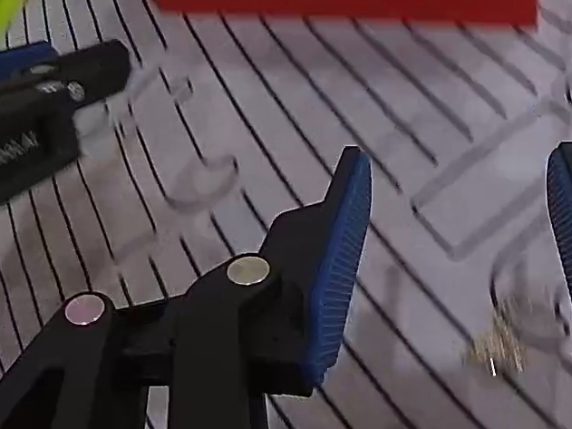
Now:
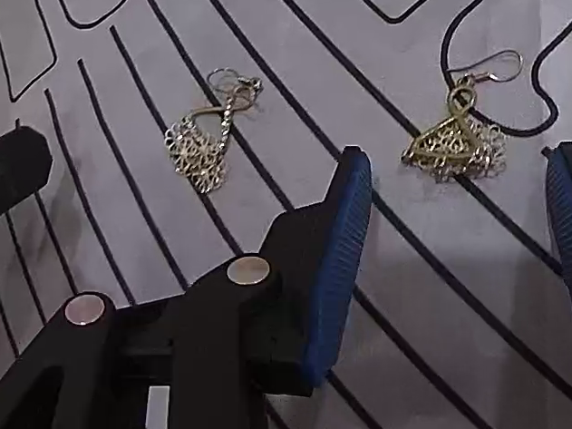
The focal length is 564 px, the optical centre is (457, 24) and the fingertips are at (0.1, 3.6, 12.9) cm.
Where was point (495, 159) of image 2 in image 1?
[523, 360]
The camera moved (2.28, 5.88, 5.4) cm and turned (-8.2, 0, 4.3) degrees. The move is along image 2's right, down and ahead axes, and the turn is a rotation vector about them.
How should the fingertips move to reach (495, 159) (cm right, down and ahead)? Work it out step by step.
Same point in image 1: (523, 360)
Lens distortion: too large to triangulate
Estimated depth: about 13.2 cm
Right of the camera = (x - centre x) * depth / focal length = (495 - 457) * 13.2 / 564 = 0.9 cm
Down from the camera = (y - centre y) * depth / focal length = (159 - 24) * 13.2 / 564 = 3.2 cm
From the fingertips = (right, down, depth) - fingertips = (0.9, 3.2, 13.2) - (0.1, 3.6, 12.9) = (0.8, -0.4, 0.3) cm
Would closing now pinch that exact spot? yes
